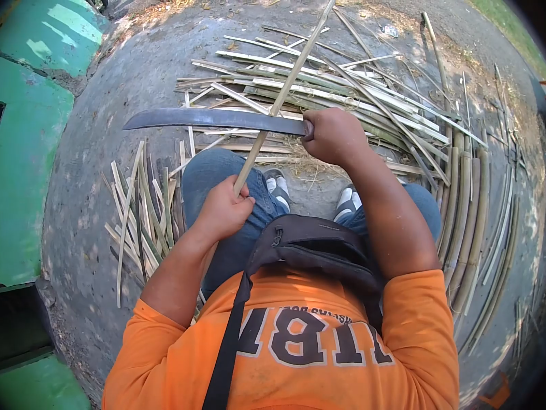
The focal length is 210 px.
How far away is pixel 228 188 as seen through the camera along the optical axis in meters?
0.332

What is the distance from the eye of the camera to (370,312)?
0.307m

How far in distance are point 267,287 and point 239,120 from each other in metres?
0.259

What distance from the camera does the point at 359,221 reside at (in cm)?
39.9

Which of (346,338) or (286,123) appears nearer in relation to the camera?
(346,338)

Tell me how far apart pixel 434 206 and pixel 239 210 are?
14.54 inches

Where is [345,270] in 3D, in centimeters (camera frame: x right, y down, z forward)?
(10.1, 8.9, 26.7)

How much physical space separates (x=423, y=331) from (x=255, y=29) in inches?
53.19

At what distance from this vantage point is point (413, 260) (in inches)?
9.68

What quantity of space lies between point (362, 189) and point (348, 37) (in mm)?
1054

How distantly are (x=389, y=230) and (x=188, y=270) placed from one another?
30.6cm

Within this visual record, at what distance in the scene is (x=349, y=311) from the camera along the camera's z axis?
0.286 metres

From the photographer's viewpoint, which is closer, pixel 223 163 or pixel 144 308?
pixel 144 308

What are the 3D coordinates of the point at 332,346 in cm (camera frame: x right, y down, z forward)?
(7.4, 16.7, 20.1)

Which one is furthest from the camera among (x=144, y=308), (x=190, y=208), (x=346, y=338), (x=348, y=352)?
(x=190, y=208)

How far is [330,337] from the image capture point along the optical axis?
21.9 cm

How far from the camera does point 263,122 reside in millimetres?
304

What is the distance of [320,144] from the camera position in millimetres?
310

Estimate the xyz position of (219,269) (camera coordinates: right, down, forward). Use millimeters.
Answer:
(-109, 133, 407)

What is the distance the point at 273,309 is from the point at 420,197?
1.059ft

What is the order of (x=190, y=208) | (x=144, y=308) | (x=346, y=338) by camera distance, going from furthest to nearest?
(x=190, y=208), (x=144, y=308), (x=346, y=338)

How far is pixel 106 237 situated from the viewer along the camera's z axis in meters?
0.784
